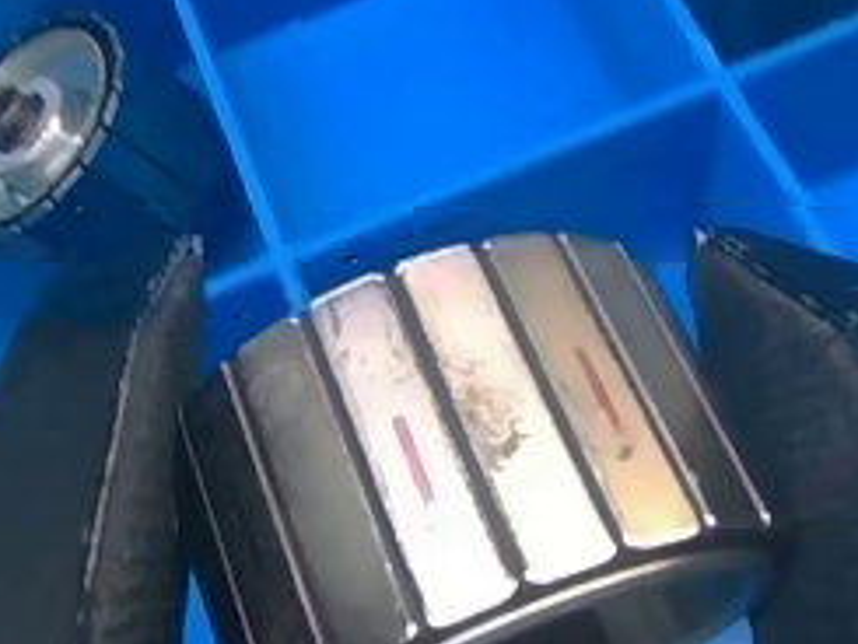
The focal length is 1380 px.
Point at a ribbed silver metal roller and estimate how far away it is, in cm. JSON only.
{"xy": [467, 509], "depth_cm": 8.1}
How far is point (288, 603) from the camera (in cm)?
8.3
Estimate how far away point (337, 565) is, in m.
0.082
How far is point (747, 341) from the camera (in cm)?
9.1
